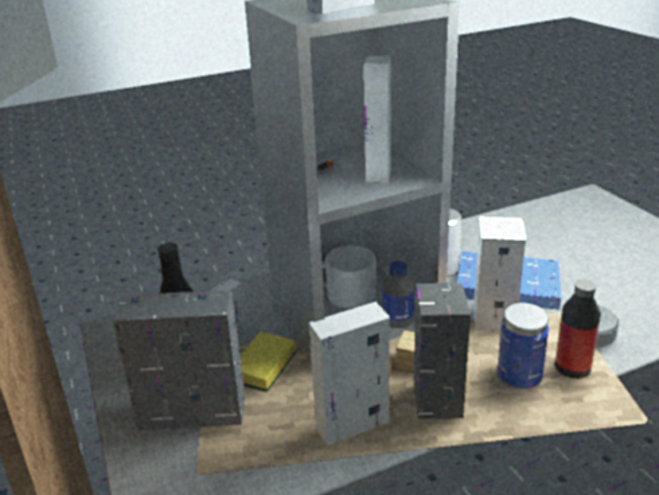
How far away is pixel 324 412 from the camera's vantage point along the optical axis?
93.3cm

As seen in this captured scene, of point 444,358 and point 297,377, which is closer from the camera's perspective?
point 444,358

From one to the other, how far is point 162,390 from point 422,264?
473 mm

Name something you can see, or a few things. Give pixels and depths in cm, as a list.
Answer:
- box (498, 271): 110.5 cm
- bottle (578, 331): 101.8 cm
- mug (350, 283): 118.5 cm
- sponge (265, 361): 108.5 cm

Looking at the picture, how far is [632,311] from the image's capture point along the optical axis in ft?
3.950

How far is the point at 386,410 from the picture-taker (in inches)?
38.84

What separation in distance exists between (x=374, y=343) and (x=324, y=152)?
0.379 metres

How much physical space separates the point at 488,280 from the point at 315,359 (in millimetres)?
362

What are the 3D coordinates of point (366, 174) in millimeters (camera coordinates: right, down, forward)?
(58, -114, 1032)

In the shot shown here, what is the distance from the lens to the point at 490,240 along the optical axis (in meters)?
1.078

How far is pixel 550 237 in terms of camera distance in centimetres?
143.1

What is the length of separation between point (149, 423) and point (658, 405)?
1660mm

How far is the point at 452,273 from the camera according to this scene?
4.319ft

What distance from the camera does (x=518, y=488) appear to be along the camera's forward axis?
6.016 ft

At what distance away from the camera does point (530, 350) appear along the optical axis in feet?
3.291

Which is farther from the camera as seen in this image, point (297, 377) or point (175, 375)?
point (297, 377)

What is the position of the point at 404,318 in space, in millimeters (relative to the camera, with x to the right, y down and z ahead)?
(127, 119, 1149)
